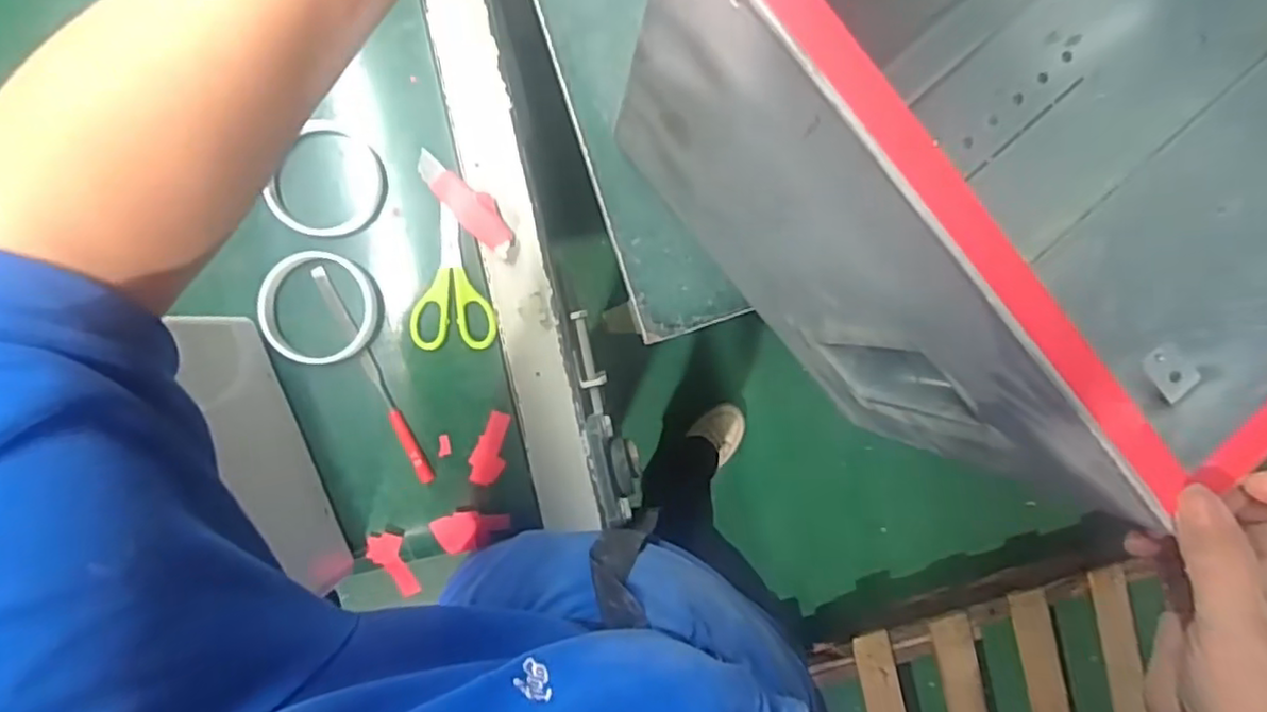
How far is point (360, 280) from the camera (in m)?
0.524
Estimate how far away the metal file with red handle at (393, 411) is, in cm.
54.2
